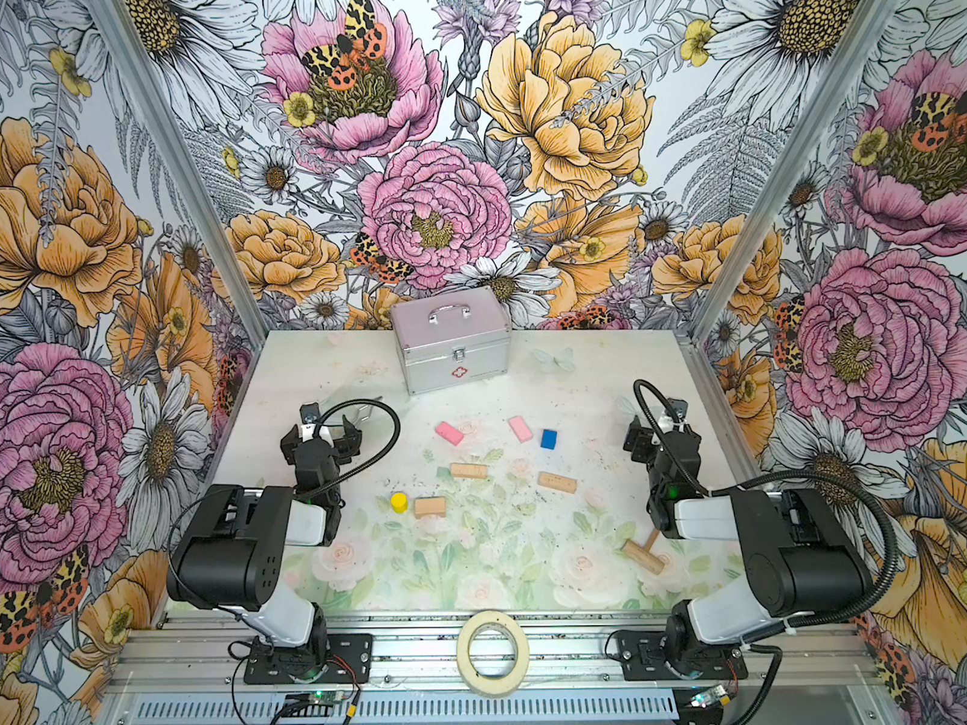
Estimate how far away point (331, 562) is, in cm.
85.3
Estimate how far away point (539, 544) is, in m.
0.88
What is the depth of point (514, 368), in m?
1.15
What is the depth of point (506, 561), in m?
0.86
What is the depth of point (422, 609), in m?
0.80
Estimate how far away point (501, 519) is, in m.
0.91
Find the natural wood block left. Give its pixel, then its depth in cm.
(459, 469), 96.7 cm
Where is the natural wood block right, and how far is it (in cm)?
(567, 484), 94.7 cm
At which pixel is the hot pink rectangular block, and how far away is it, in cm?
(446, 431), 103.1 cm
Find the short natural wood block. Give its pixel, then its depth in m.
(433, 506), 0.902 m
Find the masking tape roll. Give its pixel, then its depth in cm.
(512, 678), 71.0 cm
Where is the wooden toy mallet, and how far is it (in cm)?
(641, 555), 84.3 cm
